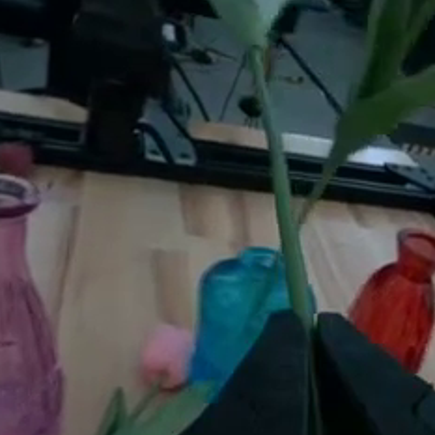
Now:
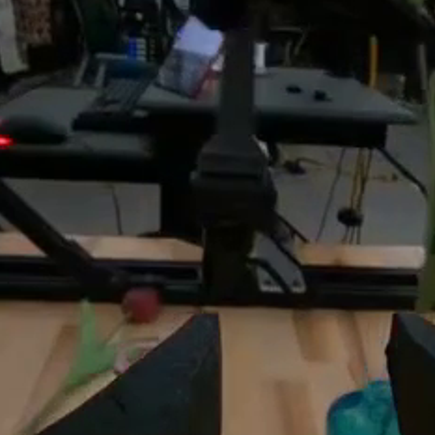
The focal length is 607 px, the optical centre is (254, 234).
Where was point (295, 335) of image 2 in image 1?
[180, 209]
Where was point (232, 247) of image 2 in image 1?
[119, 108]
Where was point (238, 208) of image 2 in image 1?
[129, 64]
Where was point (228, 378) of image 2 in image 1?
[103, 243]
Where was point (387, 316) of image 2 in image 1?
[276, 199]
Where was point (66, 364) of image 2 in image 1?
out of view
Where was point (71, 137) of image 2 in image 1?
out of view
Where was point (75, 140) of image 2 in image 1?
out of view
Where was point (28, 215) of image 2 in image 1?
out of view
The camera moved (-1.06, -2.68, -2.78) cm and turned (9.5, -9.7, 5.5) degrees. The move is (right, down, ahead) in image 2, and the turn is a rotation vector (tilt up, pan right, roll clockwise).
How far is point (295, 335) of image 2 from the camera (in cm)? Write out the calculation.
Same point in image 1: (180, 209)
Lens distortion: small
With the camera's turn undone = (180, 209) rotated by (-9.5, 9.7, -5.5) degrees = (286, 312)
Shift in y = 312 − 335 = -23 px
Pixels from centre = 312 − 234 = 78 px
Depth = (focal length × move down − pixels from centre × move ahead) / shift = (607 × (-2.68) − 78 × (-2.78)) / (-23) = (-1626.76 − (-216.84)) / (-23) = -1409.92 / (-23) = 61.3 cm
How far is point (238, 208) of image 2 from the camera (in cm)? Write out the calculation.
Same point in image 1: (129, 64)
Lens distortion: small
With the camera's turn undone = (129, 64) rotated by (-9.5, 9.7, -5.5) degrees = (226, 178)
Shift in y = 178 − 208 = -30 px
Pixels from centre = 178 − 234 = -56 px
Depth = (focal length × move down − pixels from centre × move ahead) / shift = (607 × (-2.68) − (-56) × (-2.78)) / (-30) = (-1626.76 − 155.68) / (-30) = -1782.44 / (-30) = 59.4 cm
